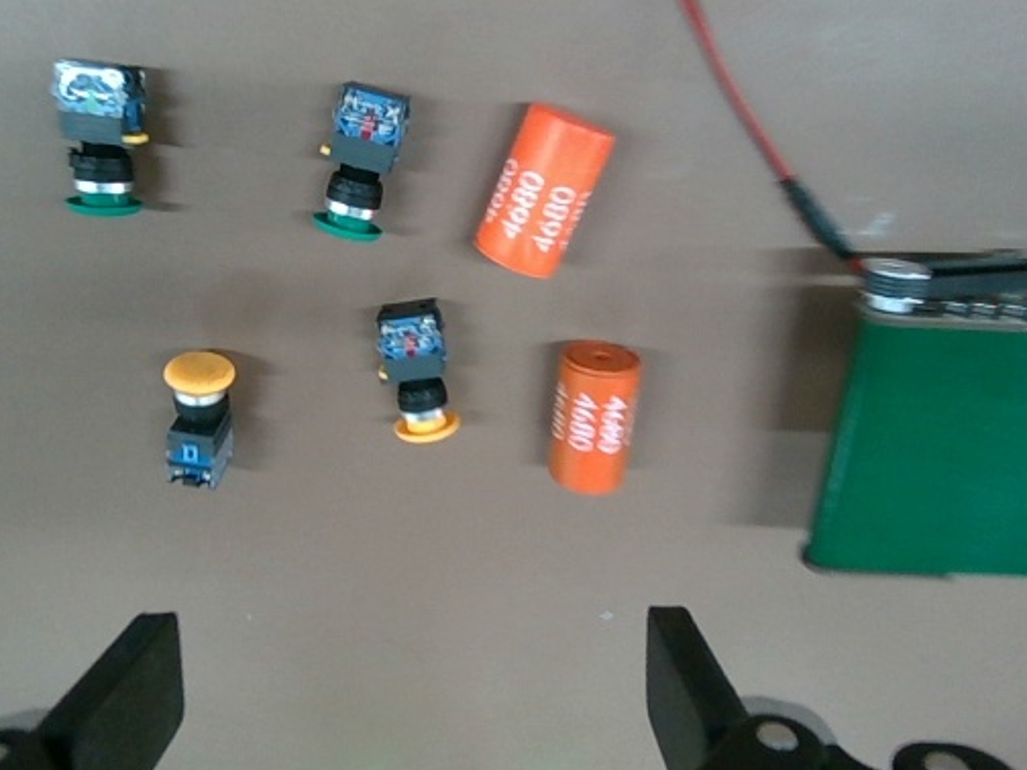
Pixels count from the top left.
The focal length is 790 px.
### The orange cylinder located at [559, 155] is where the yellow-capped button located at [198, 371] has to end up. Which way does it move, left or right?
Right.

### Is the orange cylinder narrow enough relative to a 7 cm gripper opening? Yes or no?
Yes.

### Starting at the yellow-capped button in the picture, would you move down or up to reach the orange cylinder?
Up.

